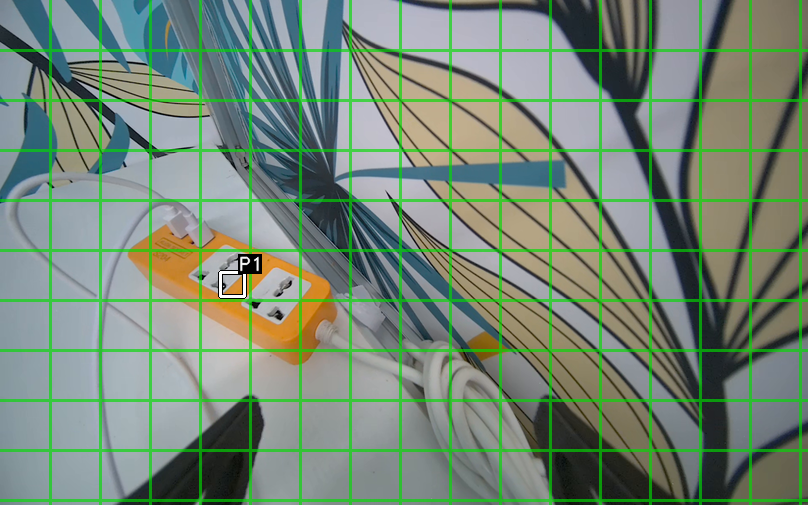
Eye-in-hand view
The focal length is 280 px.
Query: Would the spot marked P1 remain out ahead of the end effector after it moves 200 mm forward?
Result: No.
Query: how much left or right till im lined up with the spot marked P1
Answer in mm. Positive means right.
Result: -114
